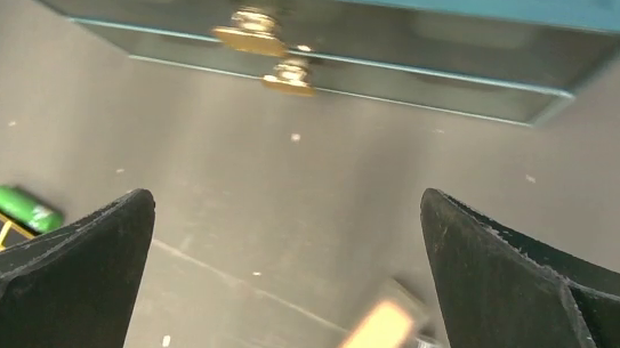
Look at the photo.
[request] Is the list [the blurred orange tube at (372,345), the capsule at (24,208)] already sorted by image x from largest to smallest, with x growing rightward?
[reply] yes
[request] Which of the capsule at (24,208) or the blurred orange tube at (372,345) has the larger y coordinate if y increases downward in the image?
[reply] the blurred orange tube
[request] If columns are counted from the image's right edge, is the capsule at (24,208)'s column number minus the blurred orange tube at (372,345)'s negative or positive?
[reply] positive
